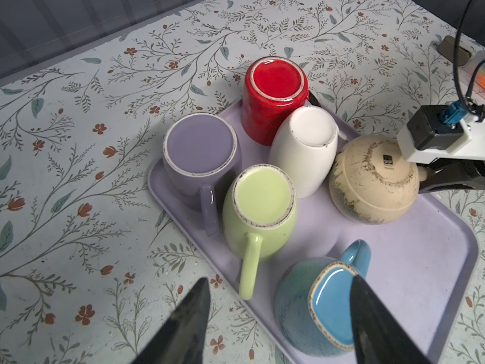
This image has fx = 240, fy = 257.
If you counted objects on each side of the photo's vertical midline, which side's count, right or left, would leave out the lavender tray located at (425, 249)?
left
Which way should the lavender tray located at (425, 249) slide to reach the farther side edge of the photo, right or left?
left
